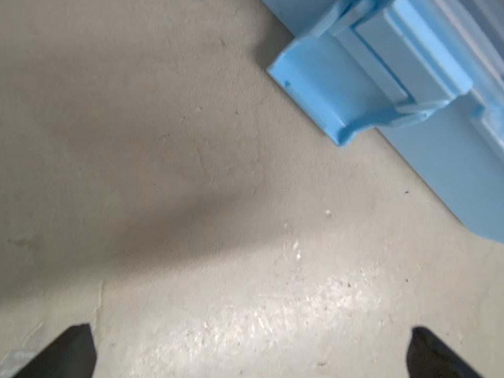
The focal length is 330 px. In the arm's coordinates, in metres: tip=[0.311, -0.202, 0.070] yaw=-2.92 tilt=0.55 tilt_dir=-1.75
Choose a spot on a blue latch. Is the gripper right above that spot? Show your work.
Blue latch: at (371, 71)
Going straight down, the gripper lands at: (216, 284)
Offset right in the picture ≈ 0.045 m
Offset up in the picture ≈ 0.078 m
Picture right, in the arm's axes = (cos(yaw), sin(yaw)) = (cos(-2.92), sin(-2.92)) = (-0.976, -0.220)
Picture up, in the arm's axes = (-sin(yaw), cos(yaw)) = (0.220, -0.976)
Move = offset right * picture right + offset up * picture up = 0.045 * (-0.976, -0.220) + 0.078 * (0.220, -0.976) = (-0.027, -0.086) m
Target = tip + move = (0.311, -0.202) + (-0.027, -0.086) = (0.284, -0.288) m
Distance to move = sqrt((-0.027)^2 + (-0.086)^2) = 0.090 m
Lined up (within 0.02 m)? 0.090 >= 0.02, so no
